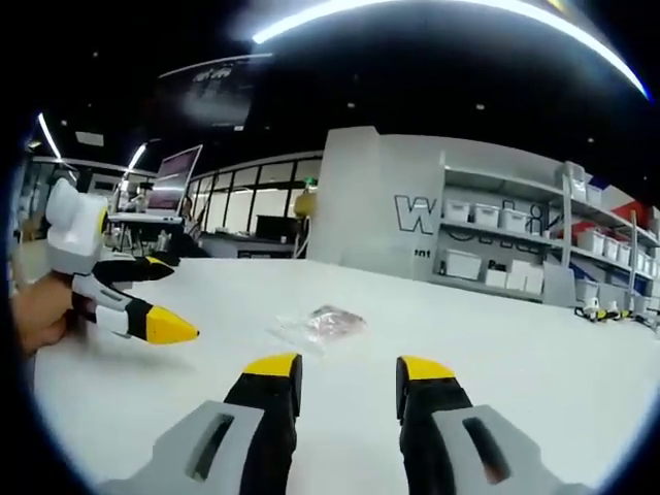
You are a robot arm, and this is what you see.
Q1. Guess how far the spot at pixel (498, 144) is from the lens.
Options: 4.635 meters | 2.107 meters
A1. 2.107 meters

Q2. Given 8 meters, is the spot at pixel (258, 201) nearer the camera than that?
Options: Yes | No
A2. Yes

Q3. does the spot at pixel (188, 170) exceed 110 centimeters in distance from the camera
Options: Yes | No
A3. No

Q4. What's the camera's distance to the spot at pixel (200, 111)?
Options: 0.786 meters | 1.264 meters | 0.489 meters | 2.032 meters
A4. 0.489 meters

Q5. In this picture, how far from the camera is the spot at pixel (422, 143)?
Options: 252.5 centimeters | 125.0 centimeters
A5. 252.5 centimeters

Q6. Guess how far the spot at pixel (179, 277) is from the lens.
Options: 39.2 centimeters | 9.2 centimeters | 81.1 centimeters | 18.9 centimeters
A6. 39.2 centimeters

